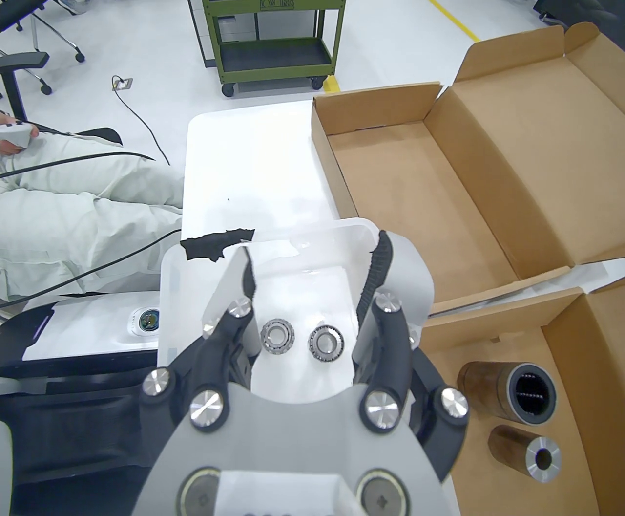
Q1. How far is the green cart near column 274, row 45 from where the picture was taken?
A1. around 133.7 cm

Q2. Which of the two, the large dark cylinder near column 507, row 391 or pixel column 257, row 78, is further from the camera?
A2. pixel column 257, row 78

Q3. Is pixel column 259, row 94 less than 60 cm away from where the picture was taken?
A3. no

